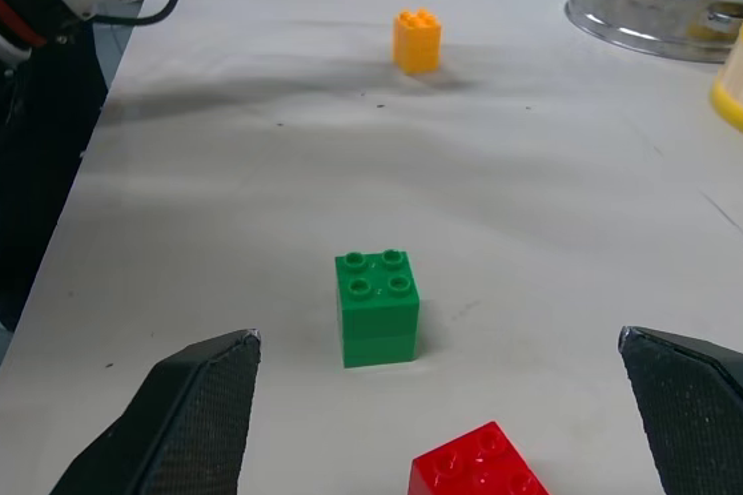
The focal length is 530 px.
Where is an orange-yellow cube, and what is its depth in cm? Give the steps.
Pixel: (416, 40)
Endpoints: (393, 41), (440, 41)
Size in pixels = 440 - 393 = 47 px
Actual size ≈ 3.7 cm
Depth = focal length · actual size / size in pixels = 530 · 3.7 / 47 = 41.7 cm
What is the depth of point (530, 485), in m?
0.144
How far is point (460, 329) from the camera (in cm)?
23.3
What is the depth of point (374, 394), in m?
0.207
